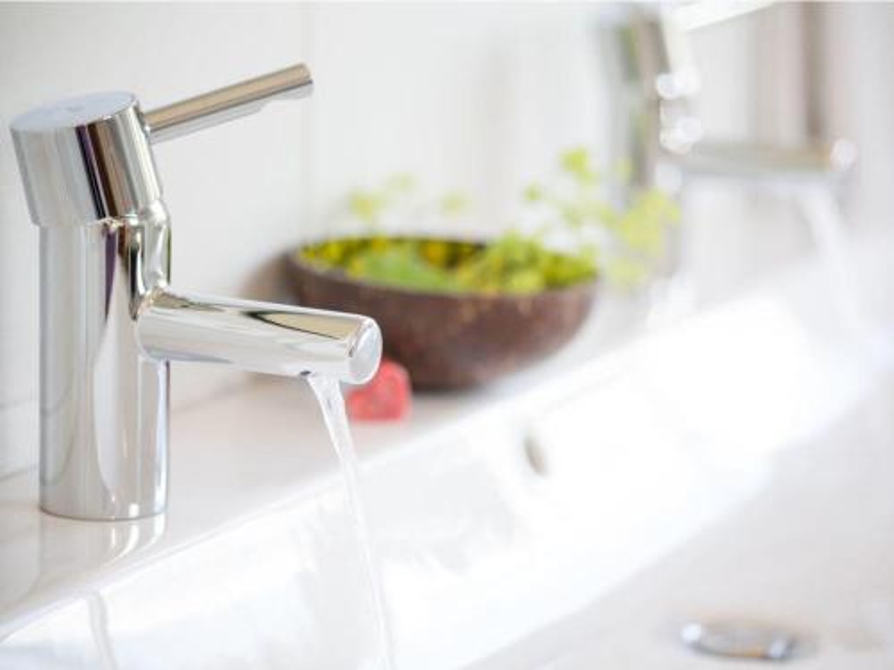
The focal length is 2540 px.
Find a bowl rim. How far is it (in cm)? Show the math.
Pixel: (412, 292)
Opposite edges: (286, 256), (594, 288)
Apparent span = sqrt((594 - 286)^2 + (288 - 256)^2) = 310 px
True span: about 13.2 cm
Distance from the camera = focal length * true span / apparent span = 2540 * 13.2 / 310 = 108.2 cm
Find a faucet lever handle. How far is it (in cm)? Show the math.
Pixel: (227, 102)
Opposite edges: (147, 129), (310, 75)
Apparent span = sqrt((310 - 147)^2 + (129 - 75)^2) = 172 px
True span: about 6.0 cm
Distance from the camera = focal length * true span / apparent span = 2540 * 6.0 / 172 = 88.6 cm
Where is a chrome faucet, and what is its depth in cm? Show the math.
Pixel: (136, 295)
Opposite edges: (133, 95), (147, 513)
Apparent span = sqrt((147 - 133)^2 + (513 - 95)^2) = 418 px
True span: about 14.6 cm
Distance from the camera = focal length * true span / apparent span = 2540 * 14.6 / 418 = 88.7 cm
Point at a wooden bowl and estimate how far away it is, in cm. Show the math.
Pixel: (453, 324)
Opposite edges: (299, 302), (567, 338)
Apparent span = sqrt((567 - 299)^2 + (338 - 302)^2) = 270 px
True span: about 11.3 cm
Distance from the camera = focal length * true span / apparent span = 2540 * 11.3 / 270 = 106.3 cm
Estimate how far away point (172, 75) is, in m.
1.000
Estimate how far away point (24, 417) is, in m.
0.948
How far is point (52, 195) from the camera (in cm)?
86.2
